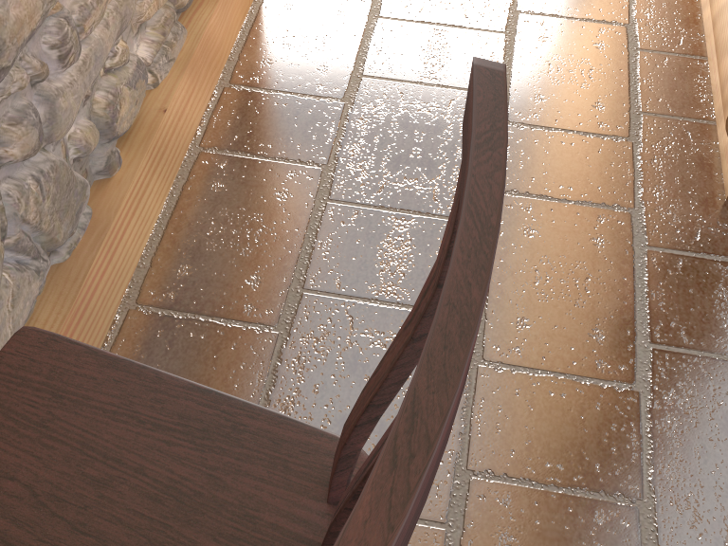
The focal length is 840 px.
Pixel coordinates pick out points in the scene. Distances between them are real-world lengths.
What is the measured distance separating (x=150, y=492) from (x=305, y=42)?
205 centimetres

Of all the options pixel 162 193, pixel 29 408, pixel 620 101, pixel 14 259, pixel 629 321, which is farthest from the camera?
pixel 620 101

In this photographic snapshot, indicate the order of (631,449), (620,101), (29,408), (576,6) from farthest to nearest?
1. (576,6)
2. (620,101)
3. (631,449)
4. (29,408)

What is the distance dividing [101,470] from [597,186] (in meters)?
1.75

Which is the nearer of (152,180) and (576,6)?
(152,180)

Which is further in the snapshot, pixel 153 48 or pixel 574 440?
pixel 153 48

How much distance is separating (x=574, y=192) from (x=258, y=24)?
114cm

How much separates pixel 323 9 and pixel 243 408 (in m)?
2.12

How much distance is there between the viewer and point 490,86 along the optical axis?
0.44 metres

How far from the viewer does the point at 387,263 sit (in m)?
2.07

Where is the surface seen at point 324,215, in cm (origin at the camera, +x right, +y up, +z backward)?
(-10, 15, -216)

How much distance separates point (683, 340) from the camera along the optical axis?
195 centimetres

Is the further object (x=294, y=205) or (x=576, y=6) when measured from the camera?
(x=576, y=6)

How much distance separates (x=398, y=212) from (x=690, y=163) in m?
0.83

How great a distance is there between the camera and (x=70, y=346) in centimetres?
88

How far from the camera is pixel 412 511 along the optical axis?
303mm

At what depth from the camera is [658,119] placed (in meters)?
2.43

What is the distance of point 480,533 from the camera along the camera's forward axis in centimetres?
165

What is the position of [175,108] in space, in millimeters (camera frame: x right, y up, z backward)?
(-482, 421, -2155)

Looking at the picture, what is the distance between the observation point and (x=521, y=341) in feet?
6.35

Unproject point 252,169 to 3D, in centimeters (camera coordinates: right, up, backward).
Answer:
(-30, 28, -226)

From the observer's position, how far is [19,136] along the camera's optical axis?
151 centimetres

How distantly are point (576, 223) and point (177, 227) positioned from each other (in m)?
1.02
